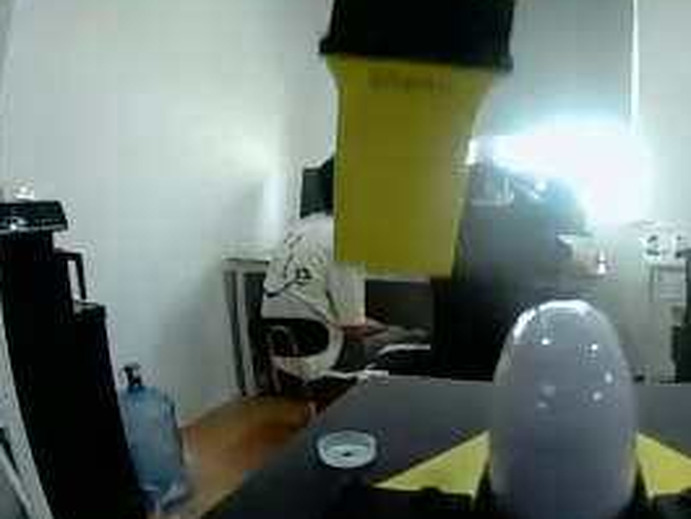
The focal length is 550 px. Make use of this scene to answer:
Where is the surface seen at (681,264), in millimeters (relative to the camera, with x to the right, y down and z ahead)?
(1332, 32, 1899)

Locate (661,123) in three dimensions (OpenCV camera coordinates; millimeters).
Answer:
(1550, -696, 2361)

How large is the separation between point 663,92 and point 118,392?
2.78 m

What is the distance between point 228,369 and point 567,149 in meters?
2.03

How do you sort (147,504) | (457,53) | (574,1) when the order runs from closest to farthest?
(457,53)
(147,504)
(574,1)

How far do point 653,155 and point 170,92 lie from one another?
233.5 cm

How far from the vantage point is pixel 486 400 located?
678 millimetres

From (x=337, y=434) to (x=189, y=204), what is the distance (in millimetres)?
2019

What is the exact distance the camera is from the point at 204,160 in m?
2.51

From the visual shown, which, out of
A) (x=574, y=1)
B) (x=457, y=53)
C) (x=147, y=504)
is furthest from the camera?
(x=574, y=1)

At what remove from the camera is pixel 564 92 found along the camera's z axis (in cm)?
256.4

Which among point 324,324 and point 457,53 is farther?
point 324,324

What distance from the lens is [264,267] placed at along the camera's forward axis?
2508 millimetres

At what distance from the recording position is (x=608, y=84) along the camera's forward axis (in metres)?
2.46

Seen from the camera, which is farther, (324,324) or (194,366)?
(194,366)

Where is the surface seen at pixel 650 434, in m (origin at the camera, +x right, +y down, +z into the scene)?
(0.315, 0.198, 0.506)

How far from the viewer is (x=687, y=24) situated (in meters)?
2.25

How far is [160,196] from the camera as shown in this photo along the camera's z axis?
2271mm

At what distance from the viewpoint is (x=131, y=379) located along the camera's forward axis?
174.2cm

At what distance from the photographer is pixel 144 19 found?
2057 mm

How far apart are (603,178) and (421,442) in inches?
93.10

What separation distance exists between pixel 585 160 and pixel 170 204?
2.01 m

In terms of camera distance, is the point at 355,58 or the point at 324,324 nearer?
the point at 355,58
